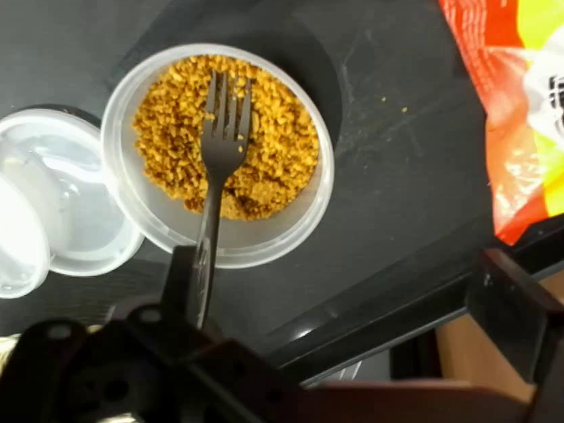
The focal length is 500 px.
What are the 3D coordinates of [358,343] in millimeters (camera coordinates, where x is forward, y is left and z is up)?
(322, -48, -84)

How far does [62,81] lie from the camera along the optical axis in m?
0.279

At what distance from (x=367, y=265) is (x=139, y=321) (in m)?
0.222

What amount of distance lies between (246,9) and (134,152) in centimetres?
10.0

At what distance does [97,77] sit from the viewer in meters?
0.275

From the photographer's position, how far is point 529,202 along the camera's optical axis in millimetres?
235

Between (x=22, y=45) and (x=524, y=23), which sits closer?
(x=524, y=23)

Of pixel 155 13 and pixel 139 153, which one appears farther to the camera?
pixel 139 153

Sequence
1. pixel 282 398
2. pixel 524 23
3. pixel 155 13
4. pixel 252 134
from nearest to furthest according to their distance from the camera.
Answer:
pixel 282 398, pixel 524 23, pixel 155 13, pixel 252 134

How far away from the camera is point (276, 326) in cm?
34.6

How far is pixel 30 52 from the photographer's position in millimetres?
273

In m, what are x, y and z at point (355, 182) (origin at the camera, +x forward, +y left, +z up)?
(0.288, -0.042, 0.017)

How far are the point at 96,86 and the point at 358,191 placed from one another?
162 millimetres

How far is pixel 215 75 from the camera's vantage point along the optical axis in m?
0.260

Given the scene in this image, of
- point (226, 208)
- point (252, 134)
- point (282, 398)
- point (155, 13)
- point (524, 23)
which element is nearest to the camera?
point (282, 398)

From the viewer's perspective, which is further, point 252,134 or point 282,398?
point 252,134

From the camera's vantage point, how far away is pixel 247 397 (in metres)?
0.082

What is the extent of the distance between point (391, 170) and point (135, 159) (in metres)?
0.145

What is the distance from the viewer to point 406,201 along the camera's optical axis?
0.952 feet

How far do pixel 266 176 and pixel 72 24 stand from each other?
0.134 metres

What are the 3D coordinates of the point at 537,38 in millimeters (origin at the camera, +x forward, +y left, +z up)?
(191, -94, 64)

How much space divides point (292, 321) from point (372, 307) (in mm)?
55

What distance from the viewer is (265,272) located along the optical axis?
32.6 centimetres
